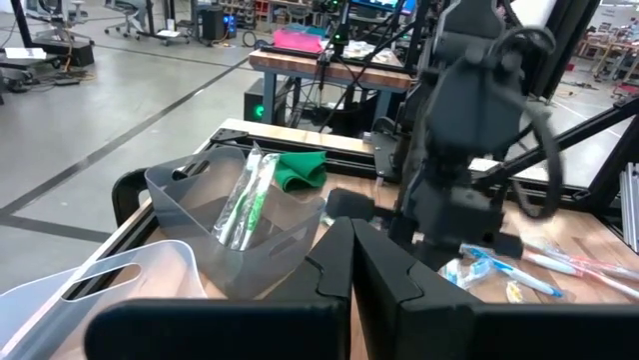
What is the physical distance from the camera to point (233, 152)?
48.2 centimetres

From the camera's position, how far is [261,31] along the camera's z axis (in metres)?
5.648

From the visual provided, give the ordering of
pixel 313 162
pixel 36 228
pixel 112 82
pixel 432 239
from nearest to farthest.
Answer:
1. pixel 432 239
2. pixel 313 162
3. pixel 36 228
4. pixel 112 82

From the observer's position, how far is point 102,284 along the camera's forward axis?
291mm

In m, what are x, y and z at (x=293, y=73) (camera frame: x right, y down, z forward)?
(-0.139, -0.531, 1.577)

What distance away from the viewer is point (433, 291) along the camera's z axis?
6.1 cm

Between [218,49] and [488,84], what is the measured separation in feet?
19.065

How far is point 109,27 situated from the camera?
522.2cm

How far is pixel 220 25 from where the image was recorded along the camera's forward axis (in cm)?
535.1

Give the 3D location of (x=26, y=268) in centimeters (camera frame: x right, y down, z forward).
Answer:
(-124.3, 36.2, 134.8)

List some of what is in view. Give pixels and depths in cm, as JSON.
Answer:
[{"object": "grey bin", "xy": [200, 200], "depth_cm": 46.9}]

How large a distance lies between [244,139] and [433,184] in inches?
18.11

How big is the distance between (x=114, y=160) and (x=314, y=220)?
2304 millimetres

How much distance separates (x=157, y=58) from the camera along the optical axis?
14.865 ft

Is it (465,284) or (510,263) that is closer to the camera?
(465,284)

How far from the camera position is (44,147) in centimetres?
220.7

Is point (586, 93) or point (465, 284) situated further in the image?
point (586, 93)

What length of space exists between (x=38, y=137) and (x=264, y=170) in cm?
272.6
